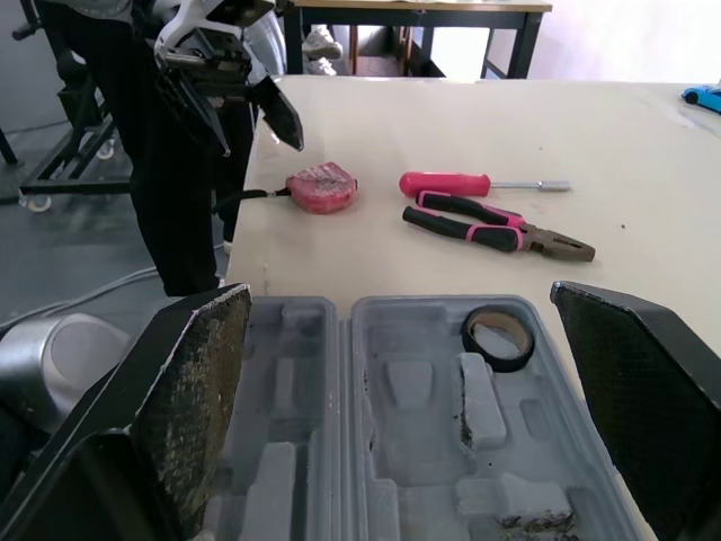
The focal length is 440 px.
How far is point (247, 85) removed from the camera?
36.8 centimetres

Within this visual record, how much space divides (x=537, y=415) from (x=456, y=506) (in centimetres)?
6.9

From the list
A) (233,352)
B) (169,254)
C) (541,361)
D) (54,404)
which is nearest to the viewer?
(233,352)

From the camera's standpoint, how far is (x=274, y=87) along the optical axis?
0.384 m

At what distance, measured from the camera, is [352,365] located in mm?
241

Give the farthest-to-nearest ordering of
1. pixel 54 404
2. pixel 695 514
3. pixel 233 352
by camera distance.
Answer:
pixel 54 404 → pixel 233 352 → pixel 695 514

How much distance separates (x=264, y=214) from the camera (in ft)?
1.271

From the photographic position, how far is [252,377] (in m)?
0.246

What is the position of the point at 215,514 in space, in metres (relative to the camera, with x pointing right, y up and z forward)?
(-0.062, -0.105, 0.189)

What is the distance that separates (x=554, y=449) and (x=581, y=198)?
0.280 metres

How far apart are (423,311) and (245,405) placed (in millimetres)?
119

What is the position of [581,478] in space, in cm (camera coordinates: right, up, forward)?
(10.5, -9.8, 20.6)

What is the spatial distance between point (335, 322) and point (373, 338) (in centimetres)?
2.6

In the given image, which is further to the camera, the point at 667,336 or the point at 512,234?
the point at 512,234

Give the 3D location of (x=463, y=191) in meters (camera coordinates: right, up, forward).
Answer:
(0.093, 0.072, 0.399)

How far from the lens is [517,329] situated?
10.76 inches

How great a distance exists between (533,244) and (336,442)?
22.7 cm

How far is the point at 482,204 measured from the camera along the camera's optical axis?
380 millimetres

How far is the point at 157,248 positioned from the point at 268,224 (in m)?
0.674

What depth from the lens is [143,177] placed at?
0.848 meters

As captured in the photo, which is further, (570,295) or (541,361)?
(541,361)

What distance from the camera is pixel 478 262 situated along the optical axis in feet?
1.126

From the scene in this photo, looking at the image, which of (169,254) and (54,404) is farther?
(169,254)
